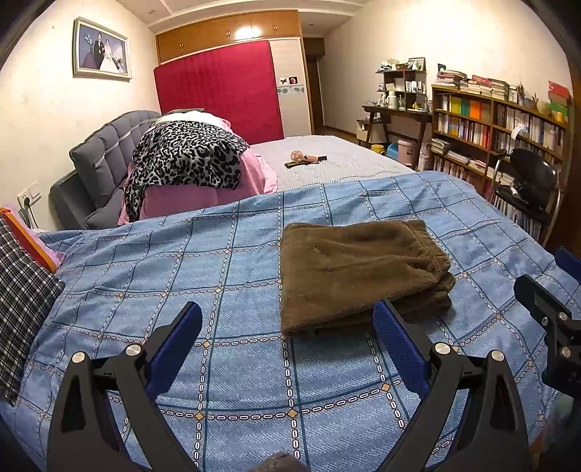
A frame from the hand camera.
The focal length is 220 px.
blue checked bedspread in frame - yes
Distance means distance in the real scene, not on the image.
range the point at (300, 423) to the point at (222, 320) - 22.4 cm
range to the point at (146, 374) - 6.1 cm
